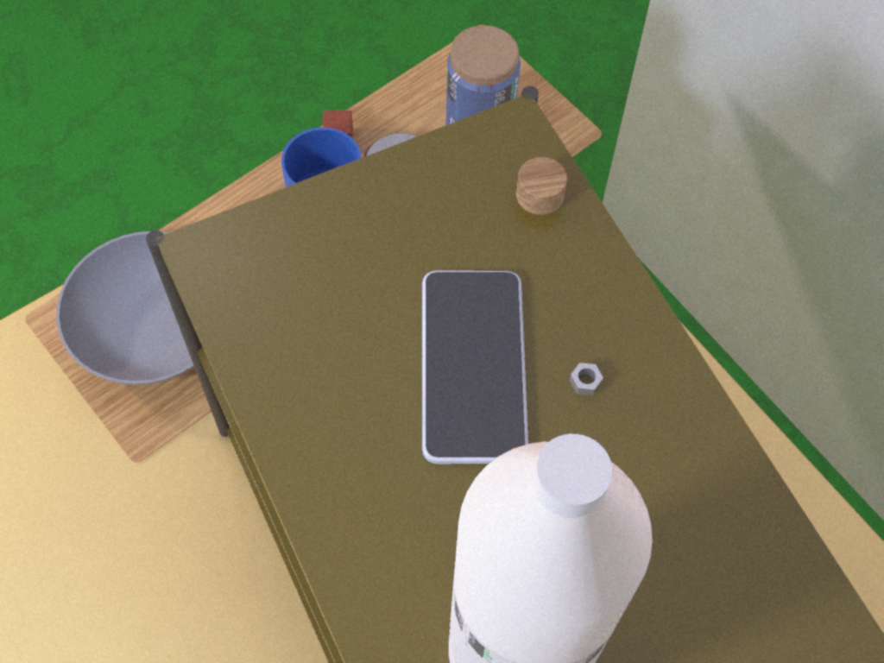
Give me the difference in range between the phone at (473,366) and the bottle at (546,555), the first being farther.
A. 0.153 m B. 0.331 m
B. 0.331 m
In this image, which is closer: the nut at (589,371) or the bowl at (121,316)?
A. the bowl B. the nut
B. the nut
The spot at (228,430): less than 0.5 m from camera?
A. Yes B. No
B. No
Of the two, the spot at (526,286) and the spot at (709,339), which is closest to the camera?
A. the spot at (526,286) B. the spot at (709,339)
A. the spot at (526,286)
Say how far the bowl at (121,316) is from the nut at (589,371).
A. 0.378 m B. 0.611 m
B. 0.611 m
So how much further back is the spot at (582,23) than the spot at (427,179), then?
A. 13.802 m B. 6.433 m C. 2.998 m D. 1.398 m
D. 1.398 m
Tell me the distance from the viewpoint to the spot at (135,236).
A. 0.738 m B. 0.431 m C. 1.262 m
C. 1.262 m
